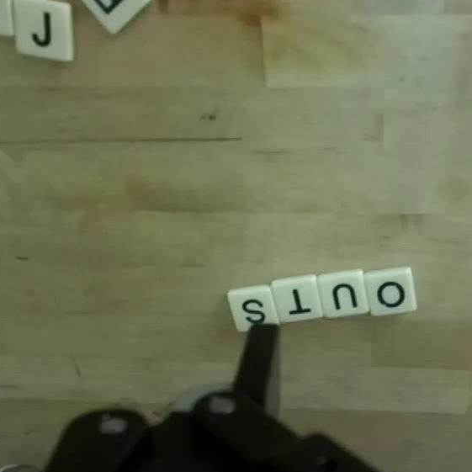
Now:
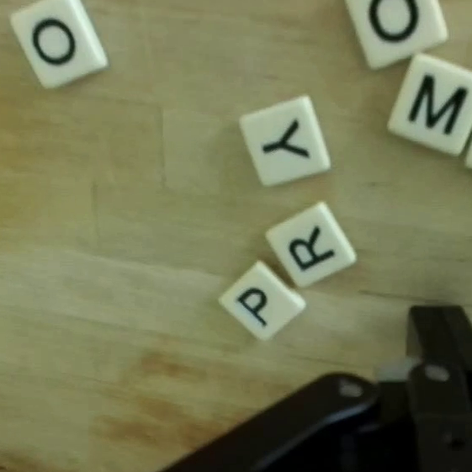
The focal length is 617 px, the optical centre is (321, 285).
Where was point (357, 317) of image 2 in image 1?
out of view
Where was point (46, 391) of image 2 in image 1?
out of view
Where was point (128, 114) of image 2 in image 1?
out of view
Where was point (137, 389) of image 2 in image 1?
out of view
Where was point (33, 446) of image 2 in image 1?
out of view
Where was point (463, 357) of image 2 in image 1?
on the gripper
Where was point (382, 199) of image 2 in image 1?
out of view
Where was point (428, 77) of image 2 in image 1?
out of view
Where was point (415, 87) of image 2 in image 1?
out of view
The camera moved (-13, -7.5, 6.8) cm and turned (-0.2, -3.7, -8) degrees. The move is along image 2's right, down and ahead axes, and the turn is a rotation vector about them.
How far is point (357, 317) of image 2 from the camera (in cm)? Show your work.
Same point in image 1: out of view, so can't triangulate
Estimated depth ≈ 17.8 cm
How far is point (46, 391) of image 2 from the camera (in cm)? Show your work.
Same point in image 1: out of view, so can't triangulate
Estimated depth ≈ 21.3 cm
